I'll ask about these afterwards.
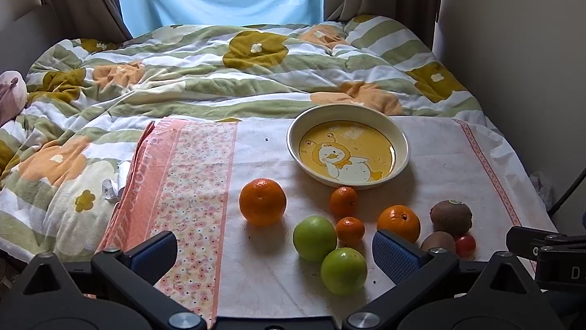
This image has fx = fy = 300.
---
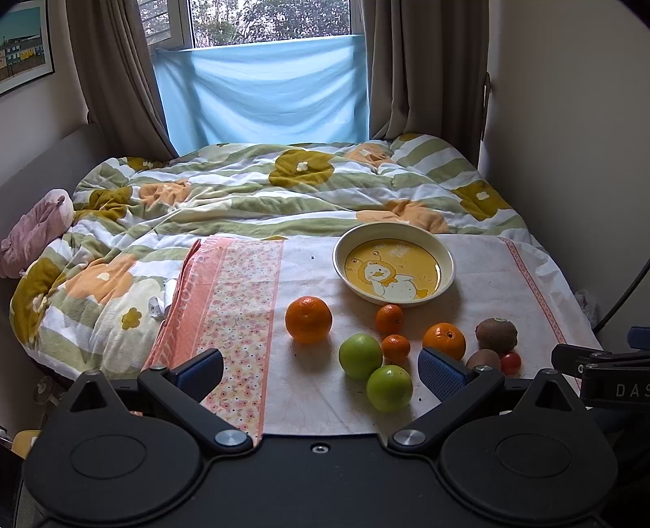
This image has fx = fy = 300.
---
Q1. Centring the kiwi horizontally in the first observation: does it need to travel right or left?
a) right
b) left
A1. b

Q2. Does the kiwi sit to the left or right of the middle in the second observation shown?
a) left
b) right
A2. b

